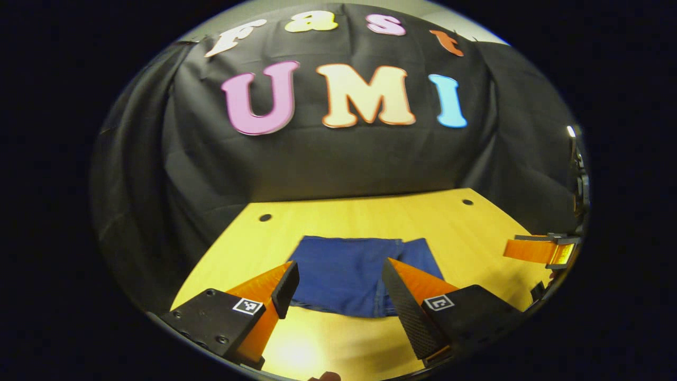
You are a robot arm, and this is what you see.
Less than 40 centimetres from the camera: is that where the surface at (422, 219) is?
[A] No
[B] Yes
A
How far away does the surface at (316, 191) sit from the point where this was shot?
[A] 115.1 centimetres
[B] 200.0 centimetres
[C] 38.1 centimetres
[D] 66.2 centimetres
D
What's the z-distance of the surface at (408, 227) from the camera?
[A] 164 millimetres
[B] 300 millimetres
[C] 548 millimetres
C
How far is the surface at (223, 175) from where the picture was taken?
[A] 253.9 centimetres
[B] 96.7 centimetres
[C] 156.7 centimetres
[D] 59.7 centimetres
D
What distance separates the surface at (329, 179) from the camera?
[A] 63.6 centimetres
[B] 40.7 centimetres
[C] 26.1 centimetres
A
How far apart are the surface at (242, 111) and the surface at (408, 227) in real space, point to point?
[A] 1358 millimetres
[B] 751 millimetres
B
